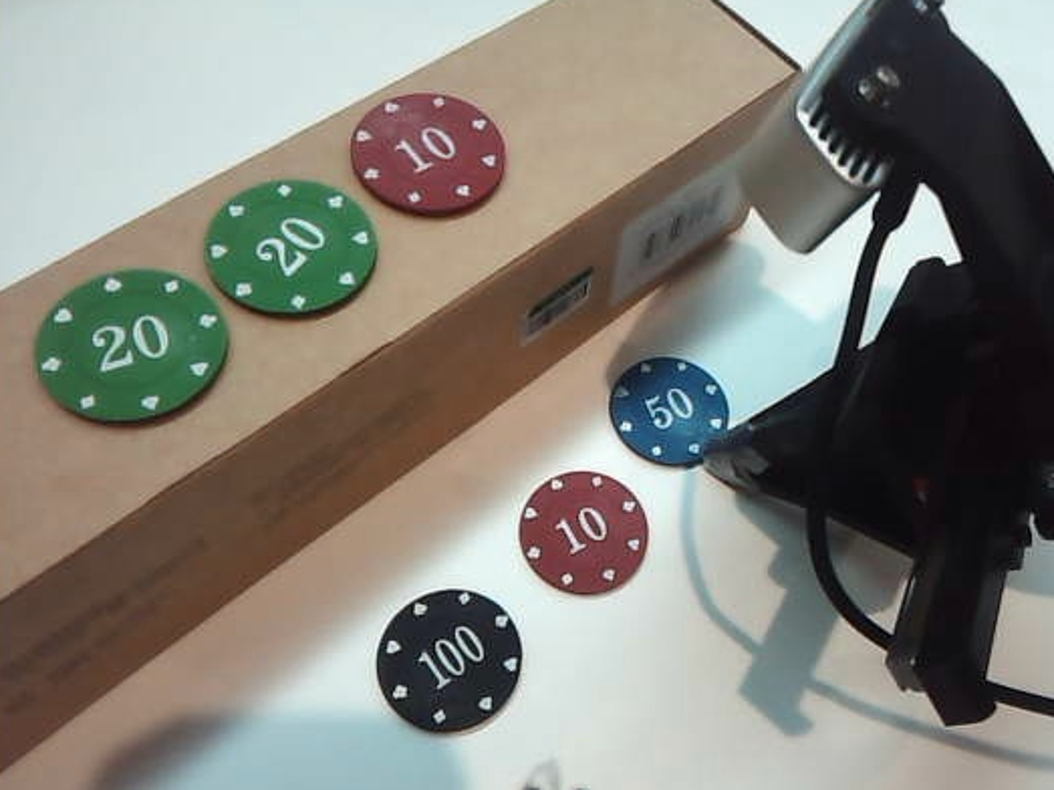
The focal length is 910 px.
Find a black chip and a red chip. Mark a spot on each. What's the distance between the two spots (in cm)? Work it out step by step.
Black chip: pixel (452, 660), depth ≈ 24.8 cm
Red chip: pixel (583, 531), depth ≈ 27.0 cm
Difference in the image plane ≈ 4.8 cm
Depth difference = 27.0 - 24.8 = 2.2 cm
Distance = √(difference in the image plane² + depth difference²) = √(4.8² + 2.2²) = 5.3 cm
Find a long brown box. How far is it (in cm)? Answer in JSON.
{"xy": [283, 377], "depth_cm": 20.5}
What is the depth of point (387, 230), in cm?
22.6
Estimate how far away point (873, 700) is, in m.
0.265
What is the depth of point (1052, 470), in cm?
19.7
